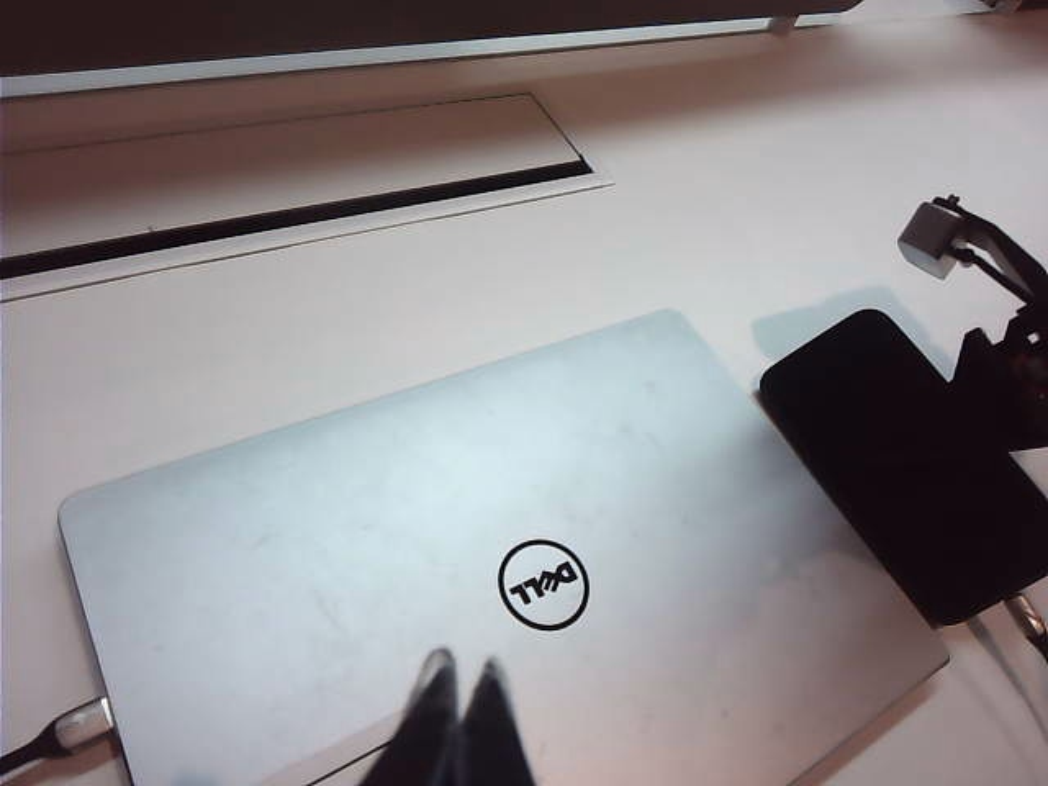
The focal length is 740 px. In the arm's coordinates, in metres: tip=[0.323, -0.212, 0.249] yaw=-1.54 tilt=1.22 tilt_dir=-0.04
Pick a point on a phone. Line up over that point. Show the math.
Phone: pixel (909, 467)
Where the gripper would land: below the image
Gap right in the image ≈ 0.237 m
Gap up in the image ≈ 0.191 m
Image right, in the arm's axes = (cos(yaw), sin(yaw)) = (cos(-1.54), sin(-1.54)) = (0.031, -1.000)
Image up, in the arm's axes = (-sin(yaw), cos(yaw)) = (1.000, 0.031)
Move = gap right × image right + gap up × image up = 0.237 × (0.031, -1.000) + 0.191 × (1.000, 0.031) = (0.198, -0.231) m
New position = tip + move = (0.323, -0.212) + (0.198, -0.231) = (0.521, -0.443) m
Length of the move = √(0.198² + (-0.231)²) = 0.304 m
Lined up before moving (within 0.02 m)? 0.304 ≥ 0.02, so no
